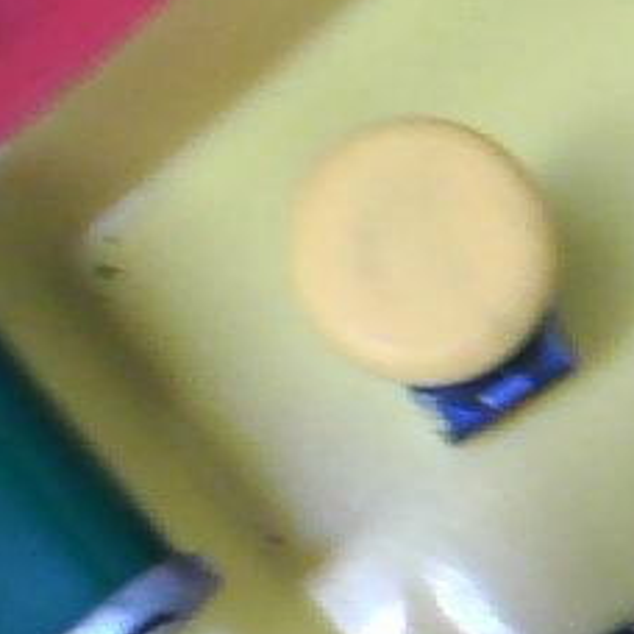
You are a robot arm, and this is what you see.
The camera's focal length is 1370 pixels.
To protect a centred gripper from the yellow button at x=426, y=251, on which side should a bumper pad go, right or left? right
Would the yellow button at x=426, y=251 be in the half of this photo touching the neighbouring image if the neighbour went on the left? no
